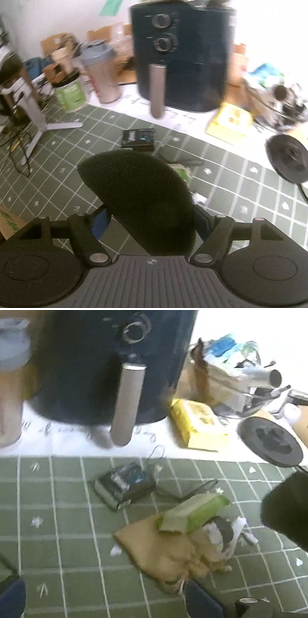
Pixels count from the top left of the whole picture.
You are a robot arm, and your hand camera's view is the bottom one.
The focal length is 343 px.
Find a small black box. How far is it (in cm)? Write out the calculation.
Position in the image: (123, 485)
Edges: (117, 467), (134, 502)
Apparent span = sqrt((134 - 117)^2 + (502 - 467)^2) = 39 px
True span: about 5.7 cm
Distance = focal length * true span / apparent span = 343 * 5.7 / 39 = 50.1 cm
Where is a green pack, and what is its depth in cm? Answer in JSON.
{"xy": [193, 512], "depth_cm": 44.6}
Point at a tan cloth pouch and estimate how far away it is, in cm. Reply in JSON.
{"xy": [156, 552], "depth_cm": 43.0}
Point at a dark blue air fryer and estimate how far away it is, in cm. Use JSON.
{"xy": [123, 348], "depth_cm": 45.4}
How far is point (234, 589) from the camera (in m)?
0.419
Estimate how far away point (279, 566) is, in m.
0.456
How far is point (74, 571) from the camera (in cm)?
39.9
